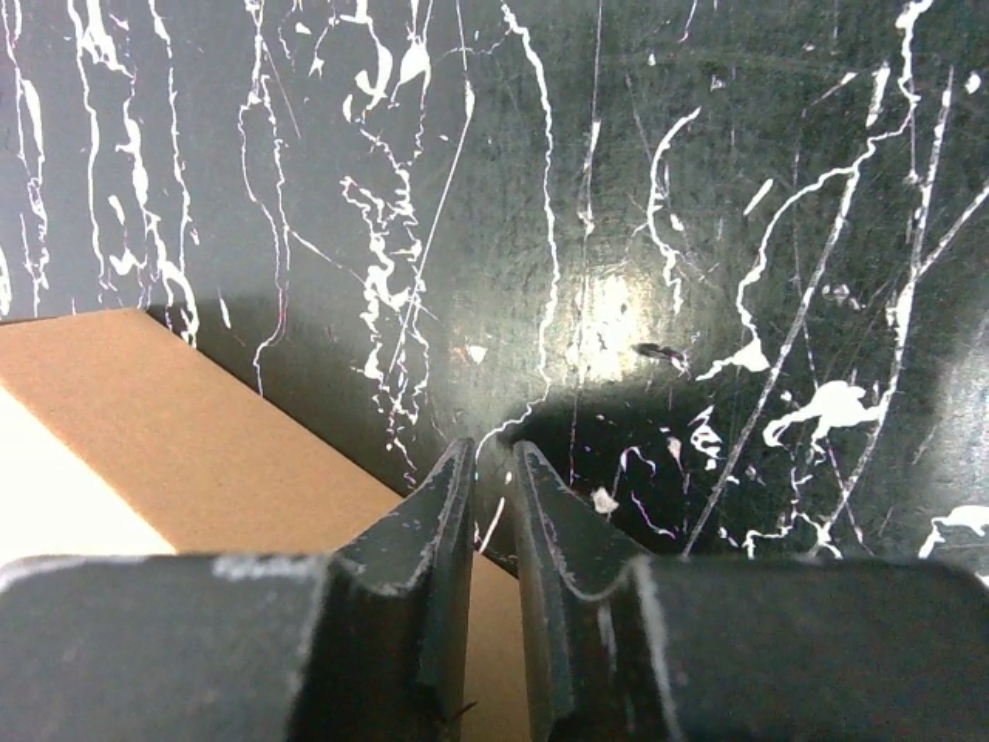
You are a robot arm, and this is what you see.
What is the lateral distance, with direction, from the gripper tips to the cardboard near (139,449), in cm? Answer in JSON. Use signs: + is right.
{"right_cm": -9.3}
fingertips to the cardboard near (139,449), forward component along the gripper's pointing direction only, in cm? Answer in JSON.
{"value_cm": 0.6}
